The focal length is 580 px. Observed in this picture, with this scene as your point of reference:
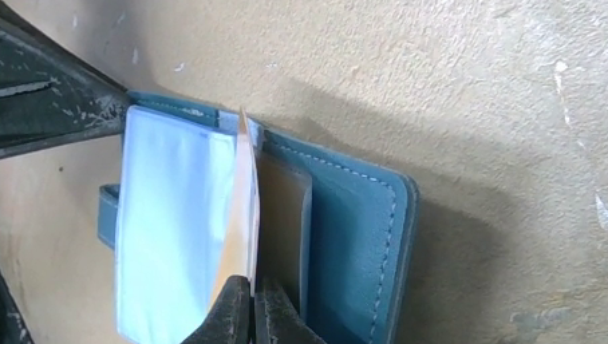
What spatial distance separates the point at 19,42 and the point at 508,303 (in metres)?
0.19

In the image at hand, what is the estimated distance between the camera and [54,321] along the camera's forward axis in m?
0.35

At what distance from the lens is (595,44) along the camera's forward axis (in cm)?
10.9

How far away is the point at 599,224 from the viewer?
4.27 inches

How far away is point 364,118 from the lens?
0.15 metres

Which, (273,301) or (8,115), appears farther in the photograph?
(8,115)

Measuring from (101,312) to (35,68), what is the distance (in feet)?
0.43

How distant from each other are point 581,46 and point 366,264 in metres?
0.06

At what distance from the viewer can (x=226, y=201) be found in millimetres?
176

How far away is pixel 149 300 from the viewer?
8.34 inches

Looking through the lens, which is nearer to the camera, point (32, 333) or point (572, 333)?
point (572, 333)

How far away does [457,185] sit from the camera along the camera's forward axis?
0.427ft

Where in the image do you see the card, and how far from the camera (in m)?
(248,197), 0.154 m

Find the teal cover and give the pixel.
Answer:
(356, 249)

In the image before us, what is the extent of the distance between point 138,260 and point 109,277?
0.239 feet

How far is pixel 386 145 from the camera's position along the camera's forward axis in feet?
0.47

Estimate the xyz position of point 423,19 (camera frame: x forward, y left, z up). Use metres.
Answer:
(0.136, -0.026, 0.034)

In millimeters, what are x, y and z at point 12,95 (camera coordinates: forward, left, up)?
(217, 111, 29)

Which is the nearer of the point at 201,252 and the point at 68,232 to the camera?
the point at 201,252
